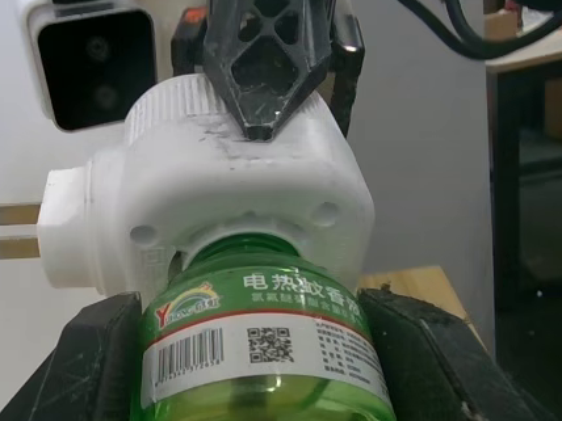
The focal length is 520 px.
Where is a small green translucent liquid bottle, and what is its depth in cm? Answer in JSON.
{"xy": [263, 411], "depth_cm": 6.7}
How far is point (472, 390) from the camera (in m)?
0.063
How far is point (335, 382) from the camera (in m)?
0.069
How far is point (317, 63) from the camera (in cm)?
10.4
